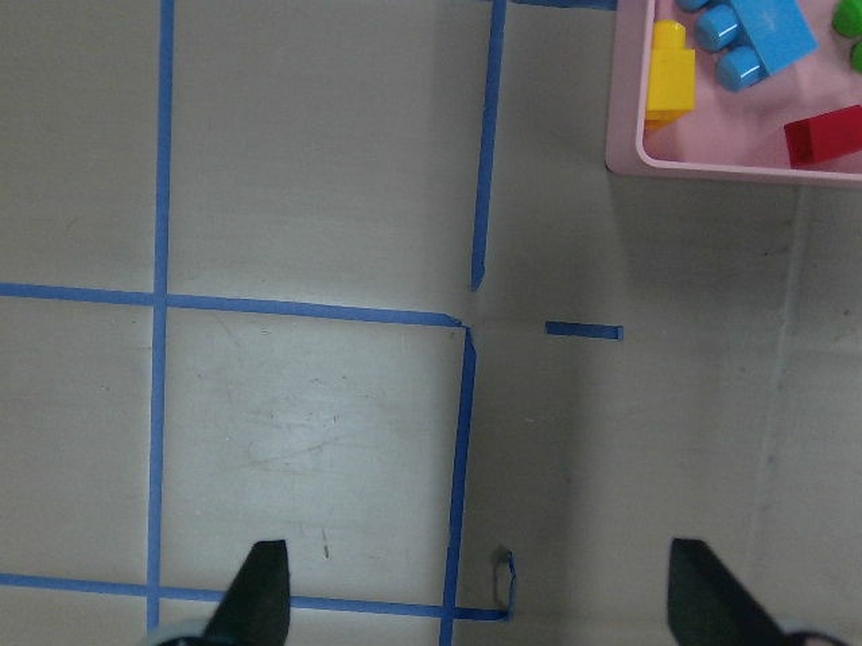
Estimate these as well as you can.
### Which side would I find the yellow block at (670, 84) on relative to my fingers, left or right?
Right

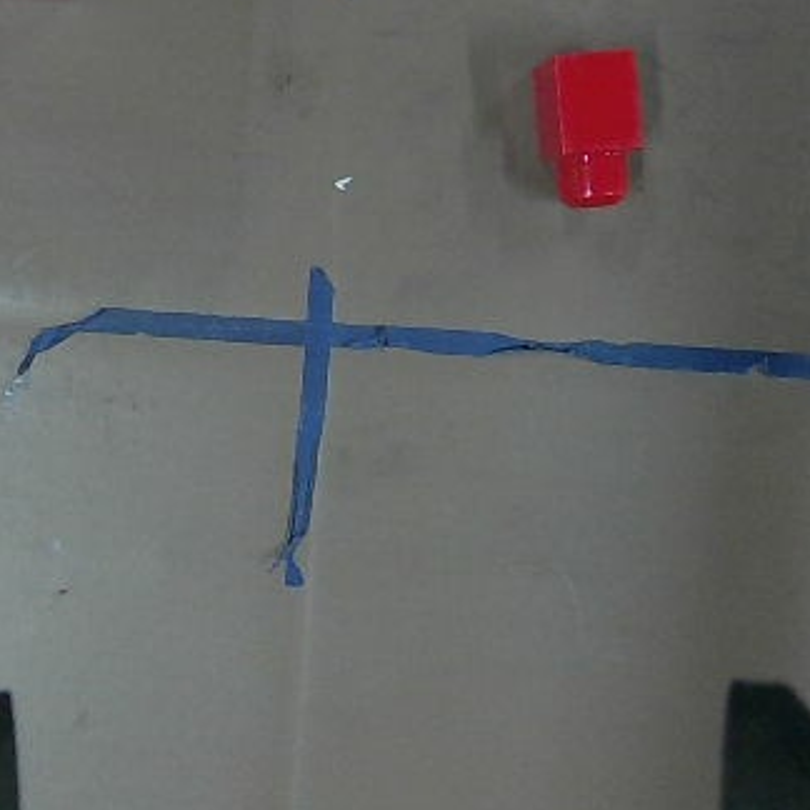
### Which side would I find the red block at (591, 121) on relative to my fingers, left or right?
Right

